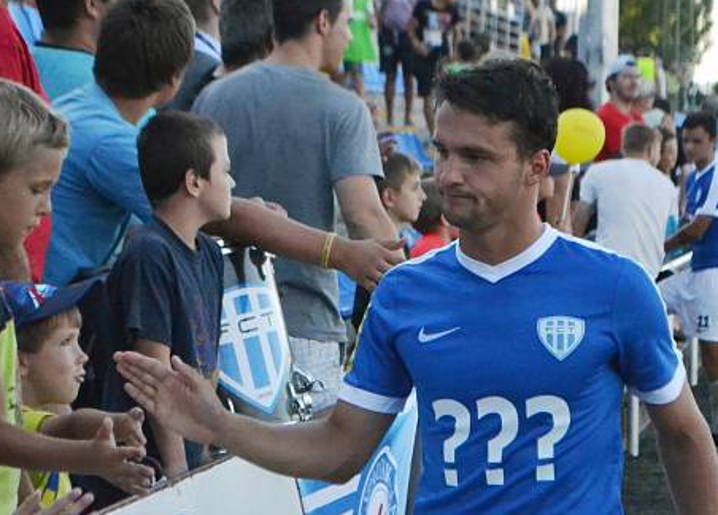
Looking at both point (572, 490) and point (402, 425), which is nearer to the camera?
point (572, 490)

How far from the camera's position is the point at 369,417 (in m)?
4.18

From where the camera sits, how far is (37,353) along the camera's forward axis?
4.82 meters

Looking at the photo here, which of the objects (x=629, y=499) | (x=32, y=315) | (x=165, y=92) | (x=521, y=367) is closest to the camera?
(x=521, y=367)

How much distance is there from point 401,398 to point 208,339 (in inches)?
54.9

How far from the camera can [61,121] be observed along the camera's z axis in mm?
4229

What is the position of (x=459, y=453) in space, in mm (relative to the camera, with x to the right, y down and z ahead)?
(210, 409, 4025)

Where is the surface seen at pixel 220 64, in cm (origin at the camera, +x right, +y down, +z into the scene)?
(-55, -76, 753)

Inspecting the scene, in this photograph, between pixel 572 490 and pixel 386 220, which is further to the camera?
pixel 386 220

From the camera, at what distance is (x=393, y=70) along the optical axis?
22.0 m

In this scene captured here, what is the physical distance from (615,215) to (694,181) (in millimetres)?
2139

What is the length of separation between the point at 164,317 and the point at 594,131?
19.8ft

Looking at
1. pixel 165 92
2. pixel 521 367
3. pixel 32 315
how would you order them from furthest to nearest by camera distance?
pixel 165 92 > pixel 32 315 > pixel 521 367

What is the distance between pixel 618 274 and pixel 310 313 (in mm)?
2673

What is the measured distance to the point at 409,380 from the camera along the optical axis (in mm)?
4176

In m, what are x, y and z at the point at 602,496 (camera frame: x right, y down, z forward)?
(0.51, 0.50, 4.05)

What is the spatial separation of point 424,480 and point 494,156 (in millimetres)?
717

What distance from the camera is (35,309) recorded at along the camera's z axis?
4.67 m

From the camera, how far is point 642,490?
36.0 feet

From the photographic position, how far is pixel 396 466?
654 cm

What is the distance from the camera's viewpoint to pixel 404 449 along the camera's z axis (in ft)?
21.9

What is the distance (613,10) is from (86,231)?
31.5ft
